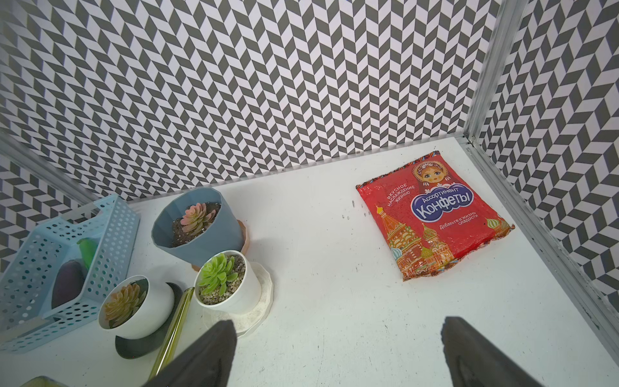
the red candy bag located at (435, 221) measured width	7.7 inches
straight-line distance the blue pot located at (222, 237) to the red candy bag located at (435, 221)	16.2 inches
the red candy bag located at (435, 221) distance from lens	16.1 inches
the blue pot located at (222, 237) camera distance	16.9 inches
